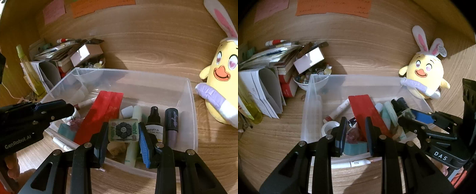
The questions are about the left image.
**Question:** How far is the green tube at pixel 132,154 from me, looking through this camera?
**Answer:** The scene depth at the green tube at pixel 132,154 is 0.134 meters.

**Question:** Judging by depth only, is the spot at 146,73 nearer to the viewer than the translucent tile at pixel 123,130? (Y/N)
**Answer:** N

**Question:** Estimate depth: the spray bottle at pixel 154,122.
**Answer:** From the lens, the spray bottle at pixel 154,122 is about 0.144 meters away.

